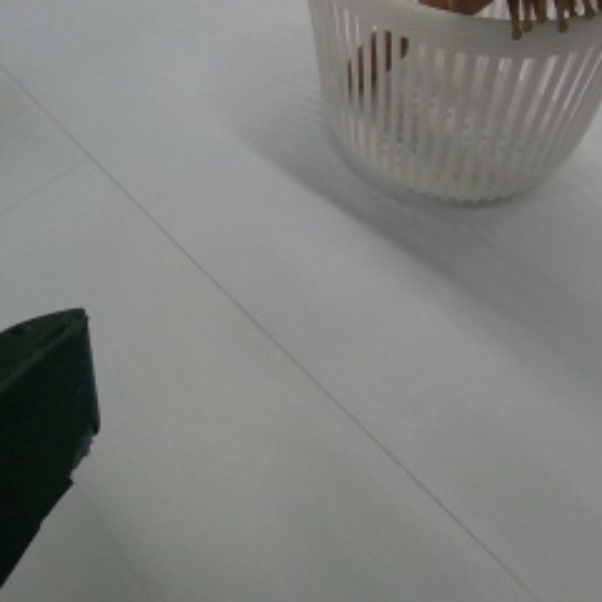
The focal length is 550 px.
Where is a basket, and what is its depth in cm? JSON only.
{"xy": [477, 106], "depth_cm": 19.9}
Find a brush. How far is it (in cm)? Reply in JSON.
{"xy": [385, 51], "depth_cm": 19.9}
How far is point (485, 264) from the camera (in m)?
0.23
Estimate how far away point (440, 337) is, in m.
0.22
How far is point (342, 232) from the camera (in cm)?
25.1
